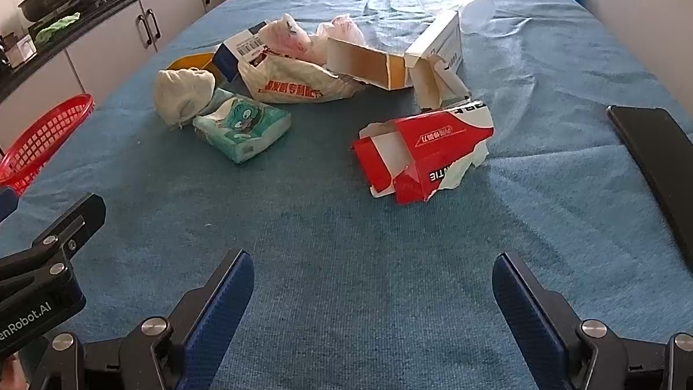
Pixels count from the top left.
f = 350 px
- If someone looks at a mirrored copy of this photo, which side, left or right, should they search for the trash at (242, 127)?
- right
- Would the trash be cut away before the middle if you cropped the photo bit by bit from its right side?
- no
